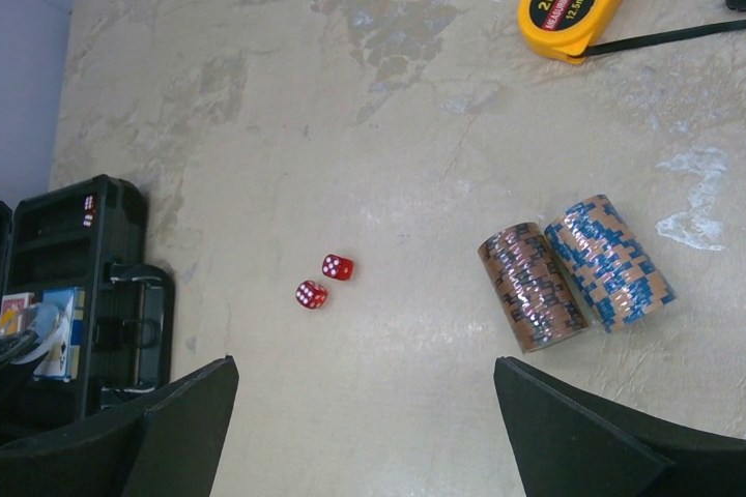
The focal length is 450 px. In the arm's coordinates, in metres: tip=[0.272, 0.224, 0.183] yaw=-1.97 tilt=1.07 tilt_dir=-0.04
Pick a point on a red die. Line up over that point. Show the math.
Red die: pixel (311, 294)
Spot straight below the gripper: (510, 361)
Error right in the picture ≈ -0.145 m
Error up in the picture ≈ 0.052 m
Picture right, in the arm's axes = (cos(yaw), sin(yaw)) = (cos(-1.97), sin(-1.97)) = (-0.389, -0.921)
Picture up, in the arm's axes = (-sin(yaw), cos(yaw)) = (0.921, -0.389)
Move = error right · picture right + error up · picture up = -0.145 · (-0.389, -0.921) + 0.052 · (0.921, -0.389) = (0.104, 0.113) m
Target = tip + move = (0.272, 0.224) + (0.104, 0.113) = (0.376, 0.337) m
Distance to move = √(0.104² + 0.113²) = 0.154 m
Lined up already (within 0.02 m)? 0.154 ≥ 0.02, so no
